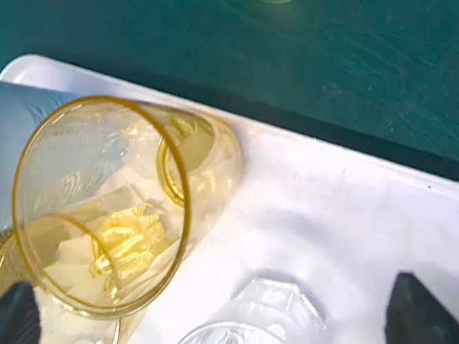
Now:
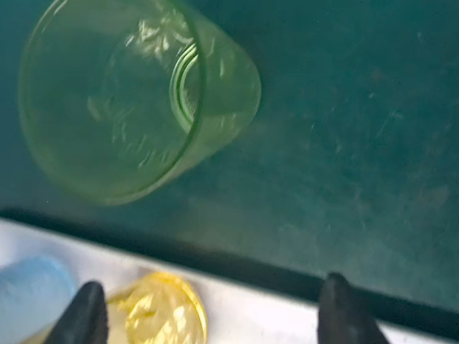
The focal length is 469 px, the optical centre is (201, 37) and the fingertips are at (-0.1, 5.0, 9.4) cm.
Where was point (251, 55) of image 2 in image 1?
out of view
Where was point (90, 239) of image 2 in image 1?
[137, 83]
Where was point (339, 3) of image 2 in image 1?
out of view
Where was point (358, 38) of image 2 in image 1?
out of view
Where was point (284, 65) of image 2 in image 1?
out of view
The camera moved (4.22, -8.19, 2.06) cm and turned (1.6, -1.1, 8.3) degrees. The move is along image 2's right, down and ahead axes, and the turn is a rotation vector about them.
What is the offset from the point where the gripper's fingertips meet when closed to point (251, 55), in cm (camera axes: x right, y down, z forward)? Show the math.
Same point in image 1: out of view, so can't triangulate
Depth by eye ≈ 30.4 cm
Right of the camera = (x - centre x) * depth / focal length = (251 - 201) * 30.4 / 469 = 3.2 cm
Down from the camera = (y - centre y) * depth / focal length = (55 - 37) * 30.4 / 469 = 1.2 cm
Offset = (right, down, depth) - fingertips = (3.2, 1.2, 30.4) - (-0.1, 5.0, 9.4) = (3.3, -3.8, 21.0) cm
Would closing now pinch that exact spot? no
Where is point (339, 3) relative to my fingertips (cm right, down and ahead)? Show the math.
Same point in image 1: out of view, so can't triangulate
Depth by eye ≈ 28.8 cm
Right of the camera ≈ 8.5 cm
Down from the camera ≈ -1.9 cm
Offset = (right, down, depth) - fingertips = (8.5, -1.9, 28.8) - (-0.1, 5.0, 9.4) = (8.6, -6.9, 19.4) cm
Would closing now pinch that exact spot? no
